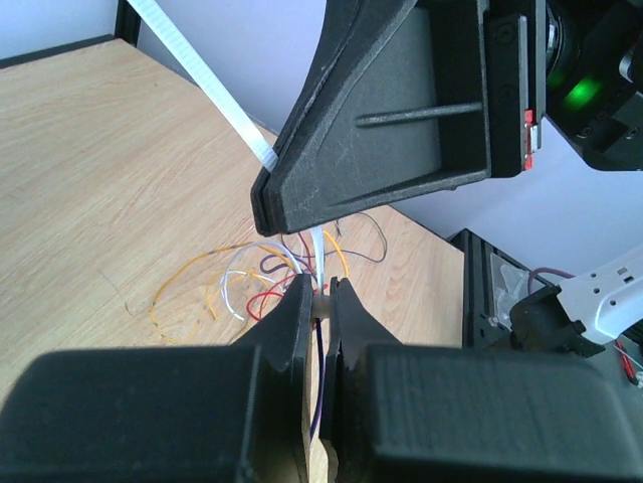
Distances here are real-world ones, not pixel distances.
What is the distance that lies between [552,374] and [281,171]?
0.239 feet

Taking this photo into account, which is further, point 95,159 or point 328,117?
point 95,159

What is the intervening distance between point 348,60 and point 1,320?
355mm

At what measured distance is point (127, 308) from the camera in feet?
1.200

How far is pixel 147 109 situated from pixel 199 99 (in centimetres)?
10.2

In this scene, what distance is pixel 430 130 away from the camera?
0.127 metres

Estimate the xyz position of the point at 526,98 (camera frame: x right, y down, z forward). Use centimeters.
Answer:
(6.6, -4.6, 12.5)

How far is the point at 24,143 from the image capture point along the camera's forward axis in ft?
1.421

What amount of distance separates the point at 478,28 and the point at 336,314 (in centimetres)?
9.4

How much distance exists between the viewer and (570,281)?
1.393 feet

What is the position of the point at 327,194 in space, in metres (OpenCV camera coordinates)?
(0.001, -0.012, 0.101)

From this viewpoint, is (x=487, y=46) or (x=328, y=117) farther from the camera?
(x=487, y=46)

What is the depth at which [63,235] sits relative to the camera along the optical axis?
1.258 ft

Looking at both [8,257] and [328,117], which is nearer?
[328,117]

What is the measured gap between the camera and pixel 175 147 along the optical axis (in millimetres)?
542

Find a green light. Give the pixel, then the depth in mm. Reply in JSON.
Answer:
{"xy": [581, 96], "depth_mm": 194}

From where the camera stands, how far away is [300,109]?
0.104 metres

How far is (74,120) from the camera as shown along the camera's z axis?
489 millimetres
